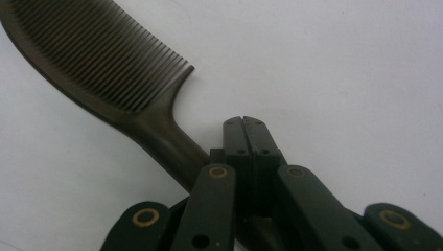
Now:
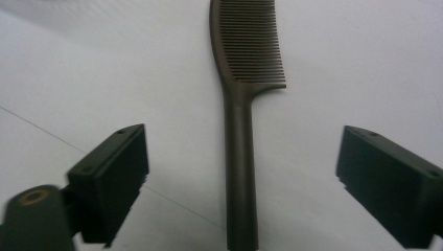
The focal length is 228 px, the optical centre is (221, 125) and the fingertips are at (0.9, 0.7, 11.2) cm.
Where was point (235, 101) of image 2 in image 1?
[159, 135]
